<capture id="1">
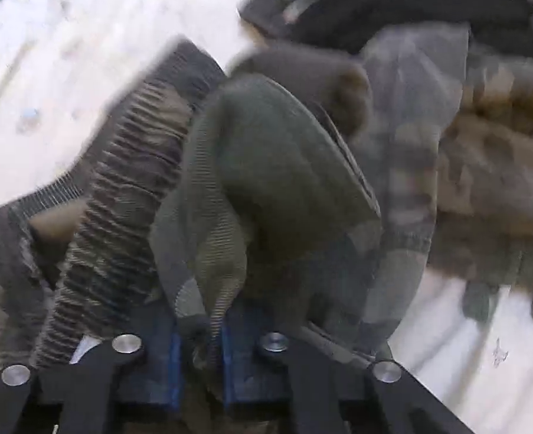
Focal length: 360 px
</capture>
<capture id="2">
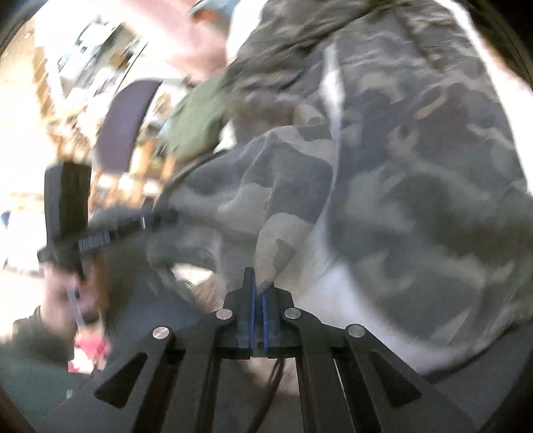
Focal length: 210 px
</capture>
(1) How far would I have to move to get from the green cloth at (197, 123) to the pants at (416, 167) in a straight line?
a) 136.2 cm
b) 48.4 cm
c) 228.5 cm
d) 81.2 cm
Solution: b)
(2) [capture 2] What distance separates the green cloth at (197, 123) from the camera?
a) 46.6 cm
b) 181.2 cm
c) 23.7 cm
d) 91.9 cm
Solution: a)
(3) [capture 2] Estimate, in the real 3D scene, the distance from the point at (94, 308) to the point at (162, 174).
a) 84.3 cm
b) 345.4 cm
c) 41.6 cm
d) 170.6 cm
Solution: d)
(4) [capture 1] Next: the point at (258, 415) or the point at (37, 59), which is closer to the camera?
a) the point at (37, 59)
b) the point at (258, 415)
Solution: b)
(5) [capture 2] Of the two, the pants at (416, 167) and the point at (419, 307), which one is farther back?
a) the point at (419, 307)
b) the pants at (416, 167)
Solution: b)
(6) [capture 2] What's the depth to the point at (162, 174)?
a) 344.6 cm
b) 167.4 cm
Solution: b)
